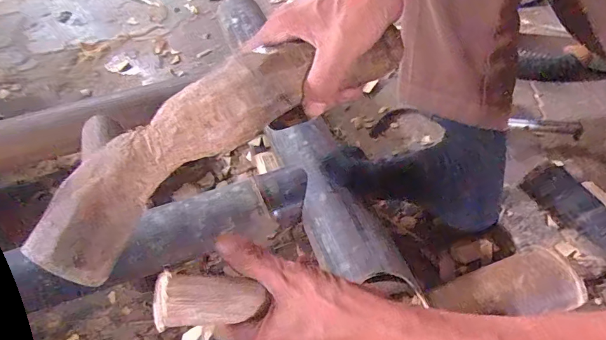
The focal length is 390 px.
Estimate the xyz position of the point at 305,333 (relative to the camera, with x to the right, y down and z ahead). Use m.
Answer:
(0.001, 0.096, 0.232)

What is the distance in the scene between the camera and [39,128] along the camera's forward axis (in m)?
0.548

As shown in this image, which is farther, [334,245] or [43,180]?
[43,180]

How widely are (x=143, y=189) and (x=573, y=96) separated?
25.12 inches

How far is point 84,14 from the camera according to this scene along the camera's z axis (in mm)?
850

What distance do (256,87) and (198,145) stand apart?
5.4 centimetres

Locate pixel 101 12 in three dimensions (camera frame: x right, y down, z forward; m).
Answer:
(-0.432, -0.338, 0.845)

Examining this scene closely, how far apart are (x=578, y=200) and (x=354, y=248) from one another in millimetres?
286

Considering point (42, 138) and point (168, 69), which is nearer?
point (42, 138)

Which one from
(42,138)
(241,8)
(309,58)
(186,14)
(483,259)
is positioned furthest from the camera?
(186,14)

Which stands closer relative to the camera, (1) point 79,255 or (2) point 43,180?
(1) point 79,255

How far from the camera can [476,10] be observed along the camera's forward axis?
395 mm

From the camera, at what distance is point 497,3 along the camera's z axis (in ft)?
1.274

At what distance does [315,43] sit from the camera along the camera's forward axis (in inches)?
10.79

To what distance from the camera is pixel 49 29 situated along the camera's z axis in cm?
81.8

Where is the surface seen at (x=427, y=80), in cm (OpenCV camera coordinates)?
(14.3, -10.3, 45.3)

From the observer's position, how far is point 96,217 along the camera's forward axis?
23.8 centimetres

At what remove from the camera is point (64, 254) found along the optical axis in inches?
8.90

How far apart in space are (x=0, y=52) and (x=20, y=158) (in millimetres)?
374

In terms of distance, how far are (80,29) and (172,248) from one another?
0.638 m

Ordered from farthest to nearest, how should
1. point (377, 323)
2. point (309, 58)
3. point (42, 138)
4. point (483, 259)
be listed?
1. point (42, 138)
2. point (483, 259)
3. point (309, 58)
4. point (377, 323)

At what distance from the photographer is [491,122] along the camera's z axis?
427mm

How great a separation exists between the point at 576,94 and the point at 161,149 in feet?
2.063
